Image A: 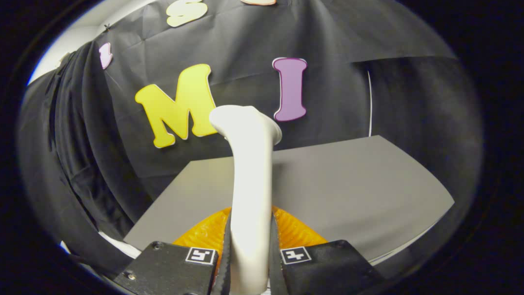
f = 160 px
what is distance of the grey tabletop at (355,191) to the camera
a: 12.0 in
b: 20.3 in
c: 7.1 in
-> c: 7.1 in
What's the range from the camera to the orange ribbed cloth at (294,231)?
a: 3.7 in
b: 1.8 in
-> a: 3.7 in
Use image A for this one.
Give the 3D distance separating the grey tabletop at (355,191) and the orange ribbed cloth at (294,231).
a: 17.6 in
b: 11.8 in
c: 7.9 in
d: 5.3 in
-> d: 5.3 in
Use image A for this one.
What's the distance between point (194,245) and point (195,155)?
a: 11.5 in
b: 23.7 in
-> b: 23.7 in
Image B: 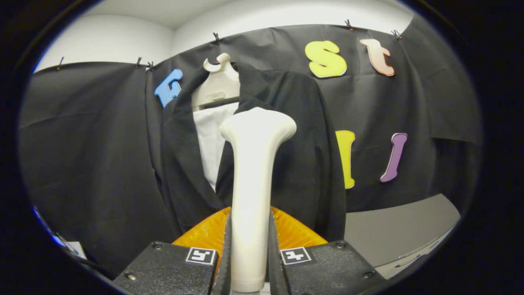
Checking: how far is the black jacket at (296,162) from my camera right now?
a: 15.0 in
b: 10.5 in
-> b: 10.5 in
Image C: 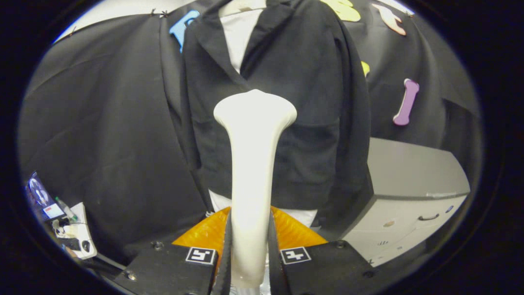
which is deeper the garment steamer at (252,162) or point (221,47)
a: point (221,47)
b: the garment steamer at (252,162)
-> a: point (221,47)
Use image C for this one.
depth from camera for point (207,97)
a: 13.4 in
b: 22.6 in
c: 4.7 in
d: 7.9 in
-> a: 13.4 in
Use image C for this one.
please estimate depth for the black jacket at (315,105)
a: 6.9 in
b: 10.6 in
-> b: 10.6 in
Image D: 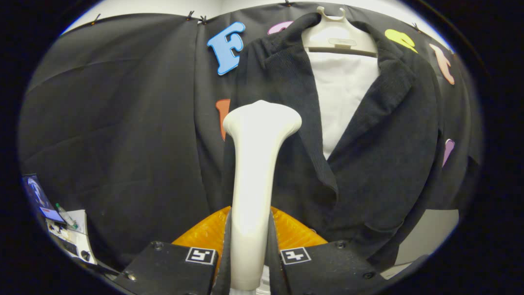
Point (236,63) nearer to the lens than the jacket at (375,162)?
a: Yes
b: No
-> b: No
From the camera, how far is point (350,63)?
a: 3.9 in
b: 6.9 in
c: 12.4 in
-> b: 6.9 in
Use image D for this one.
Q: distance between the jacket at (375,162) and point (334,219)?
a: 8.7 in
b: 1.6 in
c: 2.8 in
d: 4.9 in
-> d: 4.9 in
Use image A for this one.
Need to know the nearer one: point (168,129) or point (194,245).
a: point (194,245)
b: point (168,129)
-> a: point (194,245)
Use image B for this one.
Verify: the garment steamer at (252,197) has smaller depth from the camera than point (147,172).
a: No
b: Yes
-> b: Yes
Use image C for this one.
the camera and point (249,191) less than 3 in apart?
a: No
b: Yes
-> a: No
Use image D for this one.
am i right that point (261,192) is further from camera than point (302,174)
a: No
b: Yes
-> a: No
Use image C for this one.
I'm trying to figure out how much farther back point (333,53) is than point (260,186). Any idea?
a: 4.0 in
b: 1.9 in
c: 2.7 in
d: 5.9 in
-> a: 4.0 in
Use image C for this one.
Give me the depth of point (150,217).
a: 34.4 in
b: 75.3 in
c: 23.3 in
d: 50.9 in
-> a: 34.4 in
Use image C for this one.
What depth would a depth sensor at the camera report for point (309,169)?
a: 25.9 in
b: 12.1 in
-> b: 12.1 in
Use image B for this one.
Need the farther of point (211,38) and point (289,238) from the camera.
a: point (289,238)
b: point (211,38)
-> b: point (211,38)
